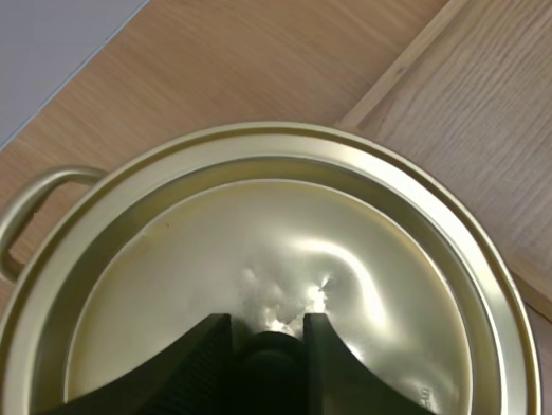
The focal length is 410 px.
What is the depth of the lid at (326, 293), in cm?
13.1
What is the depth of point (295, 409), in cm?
11.0
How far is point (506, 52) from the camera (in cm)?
23.0
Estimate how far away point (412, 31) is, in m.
0.24
